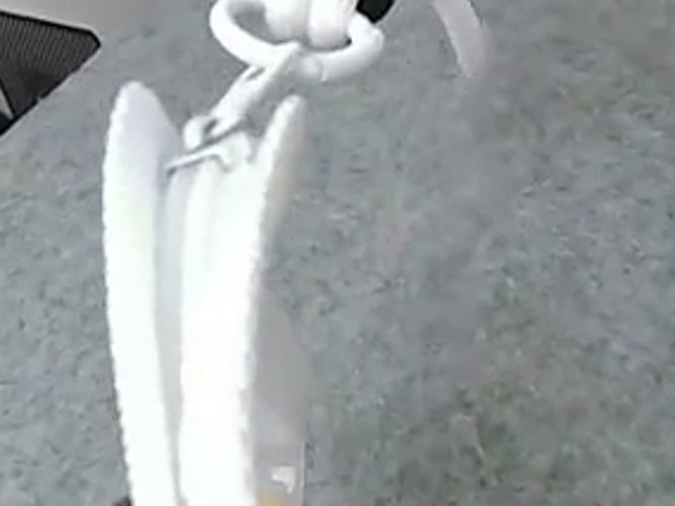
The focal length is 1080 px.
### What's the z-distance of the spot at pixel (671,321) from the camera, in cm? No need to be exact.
Roughly 45 centimetres

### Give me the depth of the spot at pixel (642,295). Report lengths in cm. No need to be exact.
Roughly 47 centimetres

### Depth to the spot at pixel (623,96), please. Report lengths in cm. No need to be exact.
Roughly 58 centimetres

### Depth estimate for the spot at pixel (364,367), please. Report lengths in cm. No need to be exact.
Roughly 47 centimetres

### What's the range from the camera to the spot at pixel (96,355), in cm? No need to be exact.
Roughly 52 centimetres

